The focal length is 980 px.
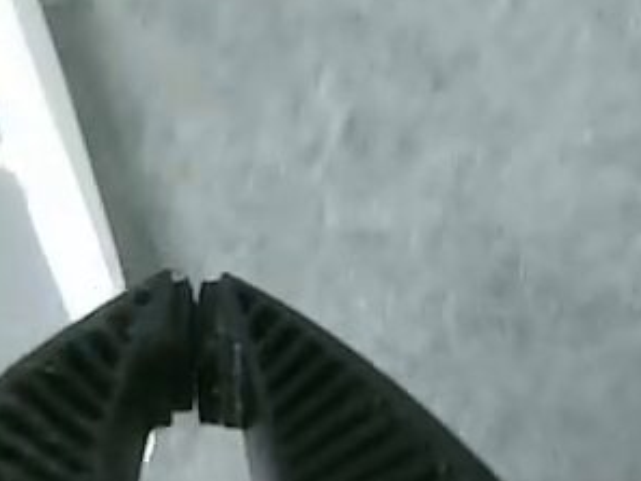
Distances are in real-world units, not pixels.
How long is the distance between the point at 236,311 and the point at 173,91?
0.304 ft

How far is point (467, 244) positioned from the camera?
22.4 centimetres

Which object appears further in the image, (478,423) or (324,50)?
(478,423)

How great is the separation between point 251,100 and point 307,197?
0.03m

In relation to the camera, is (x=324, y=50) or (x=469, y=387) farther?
(x=469, y=387)

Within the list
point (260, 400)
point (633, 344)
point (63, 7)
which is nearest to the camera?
point (260, 400)

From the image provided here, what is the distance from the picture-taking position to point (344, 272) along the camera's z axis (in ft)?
0.75

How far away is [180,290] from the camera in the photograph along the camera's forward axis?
0.419ft

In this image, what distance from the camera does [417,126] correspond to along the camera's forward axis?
209mm

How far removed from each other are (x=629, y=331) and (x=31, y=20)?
15.2 centimetres

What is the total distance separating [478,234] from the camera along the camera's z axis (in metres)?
0.22

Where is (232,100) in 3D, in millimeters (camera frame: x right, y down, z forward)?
(-19, -30, 206)

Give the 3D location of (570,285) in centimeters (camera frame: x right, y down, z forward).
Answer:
(5.7, 1.0, 23.0)

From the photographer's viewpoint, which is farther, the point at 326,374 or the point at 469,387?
the point at 469,387

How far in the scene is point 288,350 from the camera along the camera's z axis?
0.384 feet

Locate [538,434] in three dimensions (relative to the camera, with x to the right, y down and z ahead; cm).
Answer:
(5.4, 4.8, 25.2)

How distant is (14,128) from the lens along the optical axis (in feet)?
0.68

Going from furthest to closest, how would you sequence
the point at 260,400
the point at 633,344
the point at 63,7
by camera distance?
1. the point at 633,344
2. the point at 63,7
3. the point at 260,400

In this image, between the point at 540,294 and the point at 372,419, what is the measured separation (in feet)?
0.44

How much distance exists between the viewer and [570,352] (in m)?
0.24

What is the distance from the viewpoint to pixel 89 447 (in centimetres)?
10.0

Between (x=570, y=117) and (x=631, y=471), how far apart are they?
0.10 m
